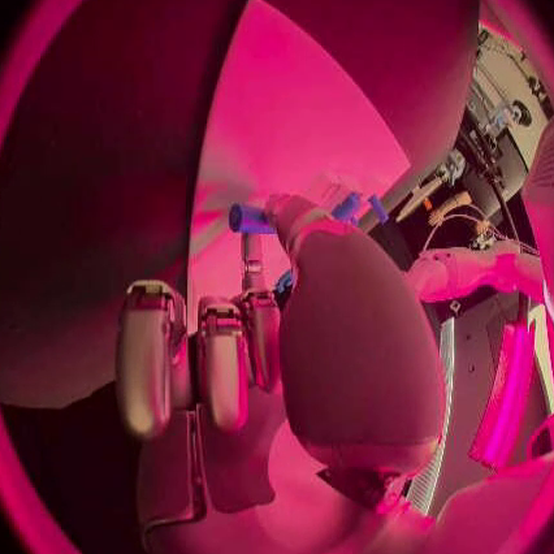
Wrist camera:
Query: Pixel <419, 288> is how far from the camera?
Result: 347 mm
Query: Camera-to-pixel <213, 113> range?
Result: 63 mm
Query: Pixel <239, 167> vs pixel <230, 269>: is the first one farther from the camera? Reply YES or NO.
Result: NO
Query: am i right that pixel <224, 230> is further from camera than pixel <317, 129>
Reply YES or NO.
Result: YES
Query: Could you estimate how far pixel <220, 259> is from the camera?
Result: 168 mm
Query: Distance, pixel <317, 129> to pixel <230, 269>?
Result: 147 mm
